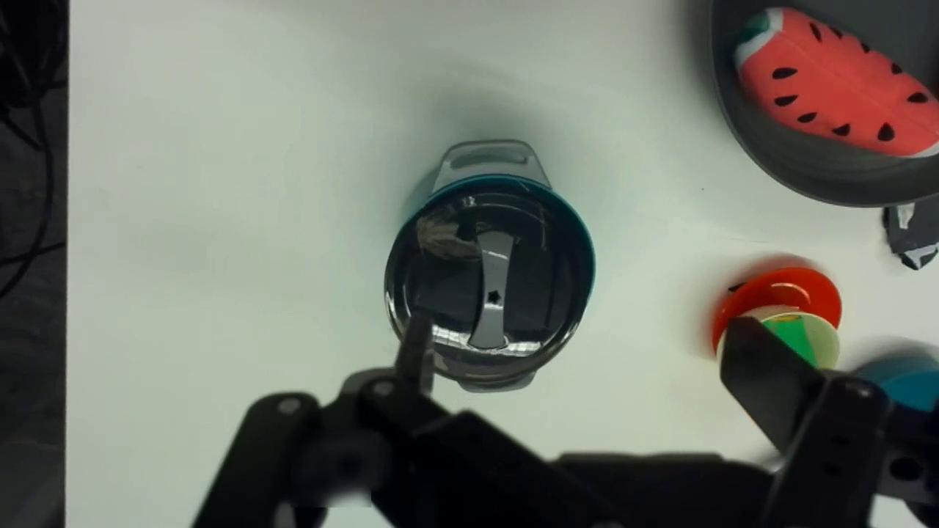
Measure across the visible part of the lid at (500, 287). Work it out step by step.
Actual span ≈ 11.3 cm
Edge pixels: (420, 211), (562, 345)
Span in the image = √((562 − 420)² + (345 − 211)²) = 195 px
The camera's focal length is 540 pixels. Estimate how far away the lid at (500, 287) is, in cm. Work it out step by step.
Distance = focal length × actual span ÷ span in the image = 540 × 11.3 ÷ 195 = 31.3 cm
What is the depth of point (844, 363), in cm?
44.7
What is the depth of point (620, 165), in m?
0.370
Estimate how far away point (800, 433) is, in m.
0.093
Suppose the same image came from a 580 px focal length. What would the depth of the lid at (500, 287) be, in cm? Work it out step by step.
Distance = focal length × actual span ÷ span in the image = 580 × 11.3 ÷ 195 = 33.6 cm
